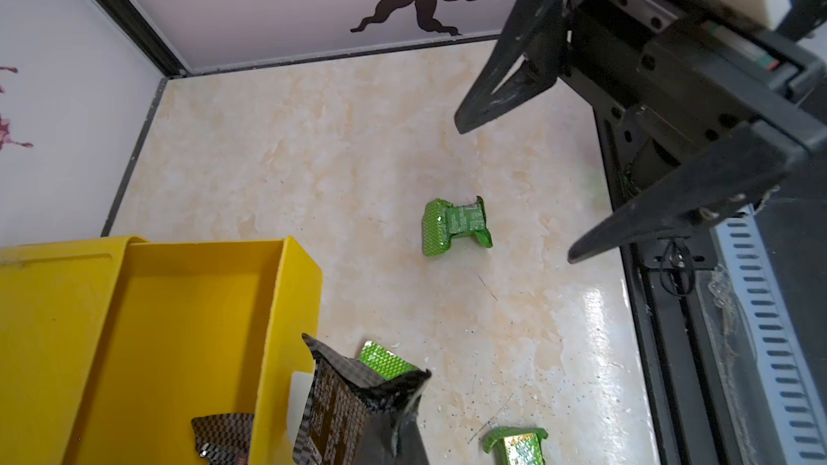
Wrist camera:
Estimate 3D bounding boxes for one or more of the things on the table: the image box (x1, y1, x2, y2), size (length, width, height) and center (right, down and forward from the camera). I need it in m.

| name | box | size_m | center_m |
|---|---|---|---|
| green candy wrapper | [422, 196, 492, 256] | [0.076, 0.063, 0.020] | [0.049, -0.008, 0.419] |

